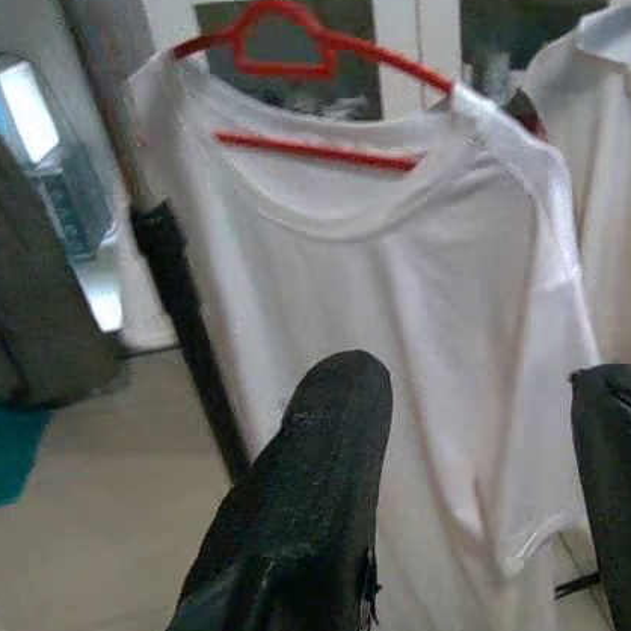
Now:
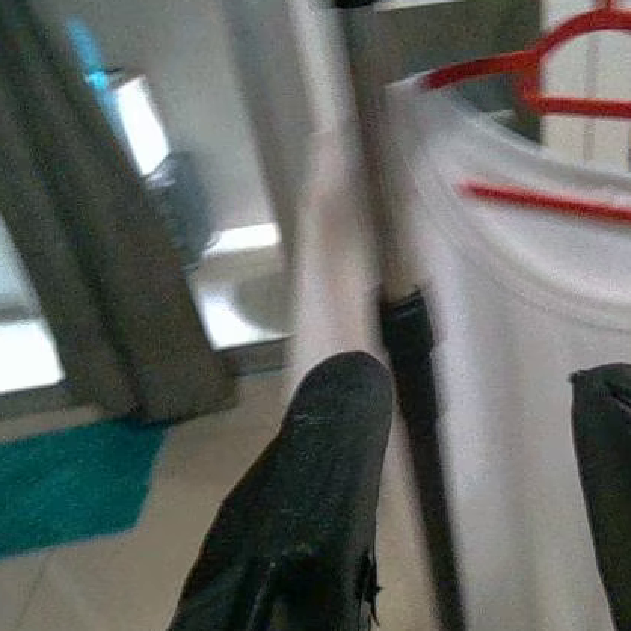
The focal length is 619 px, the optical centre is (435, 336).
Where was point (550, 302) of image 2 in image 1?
[281, 222]
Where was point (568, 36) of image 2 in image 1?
[254, 19]
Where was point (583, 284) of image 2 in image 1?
[298, 206]
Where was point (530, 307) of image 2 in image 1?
[270, 227]
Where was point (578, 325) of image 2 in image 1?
[301, 239]
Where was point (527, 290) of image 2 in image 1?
[265, 214]
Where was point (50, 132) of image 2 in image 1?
out of view
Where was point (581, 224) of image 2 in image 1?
[290, 159]
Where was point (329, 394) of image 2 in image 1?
on the gripper
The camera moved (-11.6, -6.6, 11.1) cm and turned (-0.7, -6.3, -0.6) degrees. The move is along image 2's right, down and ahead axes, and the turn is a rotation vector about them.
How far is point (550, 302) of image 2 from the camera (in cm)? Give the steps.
In image 1: (281, 222)
Lens distortion: small
Without the rotation = (281, 222) rotated by (0.7, 6.3, 0.6) degrees = (353, 215)
Parallax in x = 353 - 550 = -197 px
Pixels from centre = 353 - 435 = -82 px
Depth = (focal length · move right - pixels from centre · move ahead) / parallax = (619 · (-11.6) - (-82) · 11.1) / (-197) = (-7180.4 - (-910.2)) / (-197) = -6270.2 / (-197) = 31.8 cm
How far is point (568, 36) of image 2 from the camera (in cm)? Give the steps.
In image 1: (254, 19)
Lens distortion: small
Without the rotation = (254, 19) rotated by (0.7, 6.3, 0.6) degrees = (328, 16)
Parallax in x = 328 - 568 = -240 px
Pixels from centre = 328 - 435 = -107 px
Depth = (focal length · move right - pixels from centre · move ahead) / parallax = (619 · (-11.6) - (-107) · 11.1) / (-240) = (-7180.4 - (-1187.7)) / (-240) = -5992.7 / (-240) = 25.0 cm
